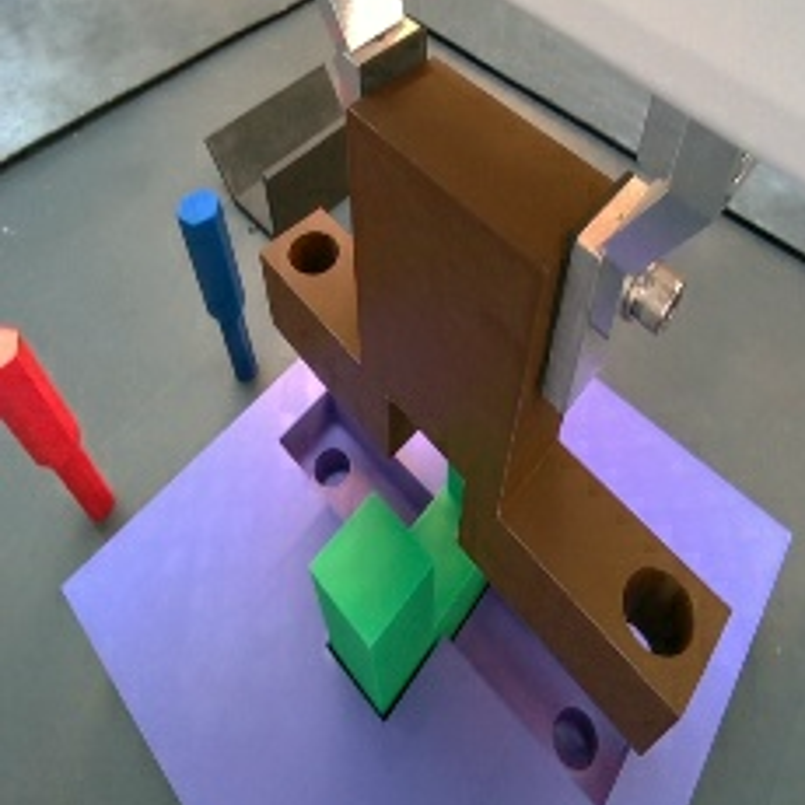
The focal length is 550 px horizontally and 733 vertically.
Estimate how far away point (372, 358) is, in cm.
18.0
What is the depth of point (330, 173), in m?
0.421
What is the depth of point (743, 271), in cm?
41.1
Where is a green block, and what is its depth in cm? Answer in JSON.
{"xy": [376, 586], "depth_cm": 17.7}
